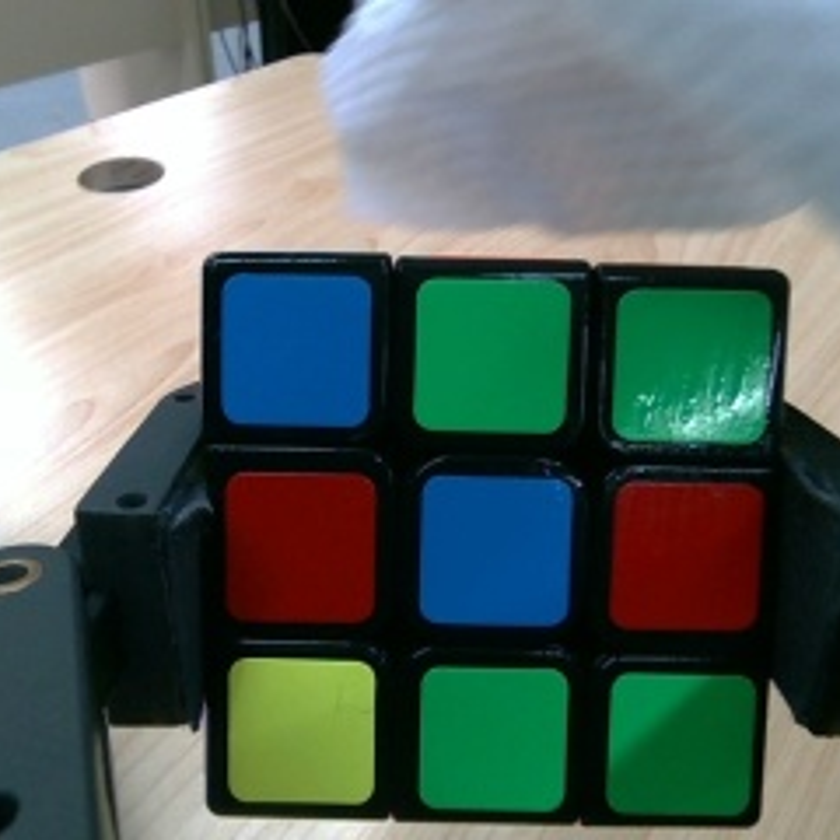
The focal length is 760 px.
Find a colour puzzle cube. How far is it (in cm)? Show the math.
Location: (488, 421)
Edges: (218, 531), (764, 547)
Span in pixels = √((764 − 218)² + (547 − 531)²) = 546 px
Real span ≈ 6.0 cm
Depth = focal length × real span ÷ span in pixels = 760 × 6.0 ÷ 546 = 8.4 cm
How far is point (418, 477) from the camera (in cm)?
8.5
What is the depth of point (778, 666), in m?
0.083
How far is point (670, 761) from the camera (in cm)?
8.3
